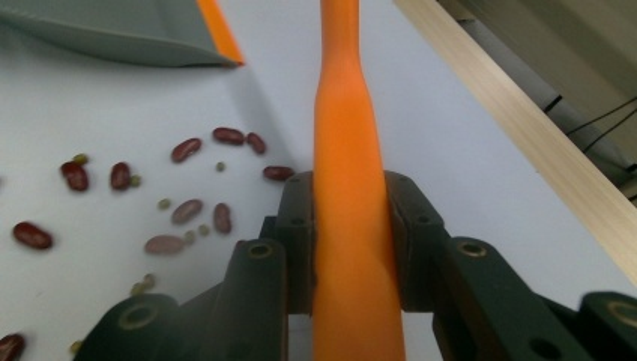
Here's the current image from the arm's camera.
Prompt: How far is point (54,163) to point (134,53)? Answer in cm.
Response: 7.3 centimeters.

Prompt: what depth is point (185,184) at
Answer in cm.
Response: 15.7 centimeters.

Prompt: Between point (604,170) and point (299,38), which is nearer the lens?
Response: Point (299,38).

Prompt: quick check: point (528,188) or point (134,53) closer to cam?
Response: Point (134,53).

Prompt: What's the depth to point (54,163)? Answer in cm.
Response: 14.7 centimeters.

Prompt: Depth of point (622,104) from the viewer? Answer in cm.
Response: 96.4 centimeters.

